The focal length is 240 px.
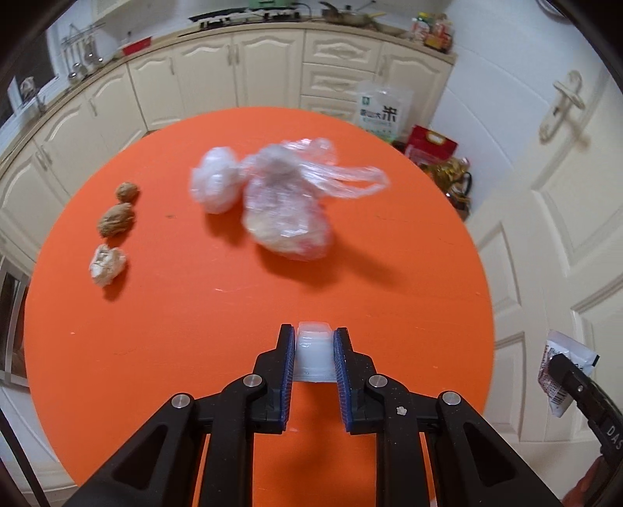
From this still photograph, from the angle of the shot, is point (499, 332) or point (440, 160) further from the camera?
point (440, 160)

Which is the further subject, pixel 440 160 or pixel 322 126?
pixel 440 160

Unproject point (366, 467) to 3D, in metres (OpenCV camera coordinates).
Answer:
(0.040, 0.142, 0.136)

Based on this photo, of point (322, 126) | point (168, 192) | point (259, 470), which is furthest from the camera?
point (322, 126)

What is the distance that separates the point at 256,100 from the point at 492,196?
55.34 inches

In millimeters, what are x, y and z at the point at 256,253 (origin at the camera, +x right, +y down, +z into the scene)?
(-50, -18, 212)

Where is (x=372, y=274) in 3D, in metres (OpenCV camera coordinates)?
(0.053, 0.001, 0.212)

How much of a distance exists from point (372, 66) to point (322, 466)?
1539mm

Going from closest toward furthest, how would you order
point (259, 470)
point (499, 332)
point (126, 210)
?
point (259, 470)
point (126, 210)
point (499, 332)

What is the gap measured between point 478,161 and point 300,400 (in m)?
1.076

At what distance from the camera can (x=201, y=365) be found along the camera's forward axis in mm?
163

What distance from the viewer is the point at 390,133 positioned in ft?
4.005

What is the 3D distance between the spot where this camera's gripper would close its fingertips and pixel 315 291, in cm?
7.3

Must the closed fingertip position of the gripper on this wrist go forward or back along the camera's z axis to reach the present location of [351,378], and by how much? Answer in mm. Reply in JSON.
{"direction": "back", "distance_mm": 49}

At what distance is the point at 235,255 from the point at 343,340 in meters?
0.141

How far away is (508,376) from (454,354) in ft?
1.433

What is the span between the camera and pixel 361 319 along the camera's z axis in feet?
0.629

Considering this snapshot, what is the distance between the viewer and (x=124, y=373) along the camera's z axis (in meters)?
0.149

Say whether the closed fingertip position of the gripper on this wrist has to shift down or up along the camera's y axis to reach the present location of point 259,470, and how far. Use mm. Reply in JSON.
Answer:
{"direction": "down", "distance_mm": 105}

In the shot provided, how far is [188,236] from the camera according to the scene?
0.215 meters

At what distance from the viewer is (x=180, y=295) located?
188 millimetres

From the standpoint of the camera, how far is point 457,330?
19.1 cm

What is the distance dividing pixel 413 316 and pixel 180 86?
181.9cm

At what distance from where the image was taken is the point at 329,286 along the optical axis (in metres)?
0.203

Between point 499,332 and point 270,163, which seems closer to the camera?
point 270,163

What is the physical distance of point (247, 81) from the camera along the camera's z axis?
110.5 centimetres

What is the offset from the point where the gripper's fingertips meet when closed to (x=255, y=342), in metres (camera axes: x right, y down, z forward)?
(-0.043, 0.017, 0.046)
